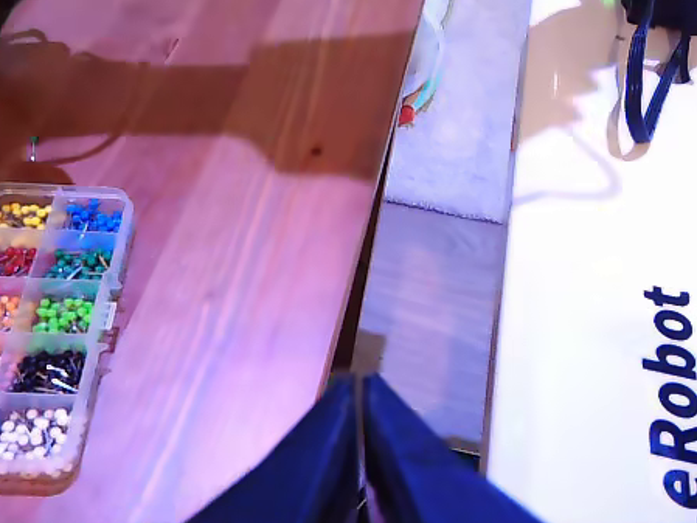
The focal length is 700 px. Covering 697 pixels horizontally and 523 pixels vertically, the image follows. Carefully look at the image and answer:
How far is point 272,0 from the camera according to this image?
43.9cm

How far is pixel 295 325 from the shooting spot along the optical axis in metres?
0.306

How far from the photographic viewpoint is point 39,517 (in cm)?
25.2

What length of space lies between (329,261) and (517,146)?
0.112 m

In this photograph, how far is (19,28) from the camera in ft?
1.323

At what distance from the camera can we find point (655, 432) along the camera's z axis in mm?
260

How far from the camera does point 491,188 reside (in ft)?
4.616

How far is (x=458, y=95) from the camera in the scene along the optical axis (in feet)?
5.125

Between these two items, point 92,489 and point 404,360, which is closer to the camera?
point 92,489

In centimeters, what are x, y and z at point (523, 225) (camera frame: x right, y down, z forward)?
(7.9, -1.6, 31.9)

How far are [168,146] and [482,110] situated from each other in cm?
126.8

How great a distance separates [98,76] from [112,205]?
10.5 centimetres

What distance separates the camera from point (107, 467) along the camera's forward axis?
0.865ft

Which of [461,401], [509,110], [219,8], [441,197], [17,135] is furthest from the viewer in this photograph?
[509,110]

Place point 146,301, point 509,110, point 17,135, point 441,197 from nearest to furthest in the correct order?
point 146,301 → point 17,135 → point 441,197 → point 509,110

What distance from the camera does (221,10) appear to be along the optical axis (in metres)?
0.429

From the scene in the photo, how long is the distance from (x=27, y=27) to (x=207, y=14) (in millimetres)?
104

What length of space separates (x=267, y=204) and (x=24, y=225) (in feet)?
0.363

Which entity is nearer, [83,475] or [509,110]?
[83,475]

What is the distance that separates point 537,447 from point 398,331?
953mm

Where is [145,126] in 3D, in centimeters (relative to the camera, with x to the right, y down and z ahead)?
(-10.7, -7.1, 36.7)

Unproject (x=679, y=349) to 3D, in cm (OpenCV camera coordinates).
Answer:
(13.0, 3.5, 28.2)

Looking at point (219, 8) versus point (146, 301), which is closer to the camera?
point (146, 301)
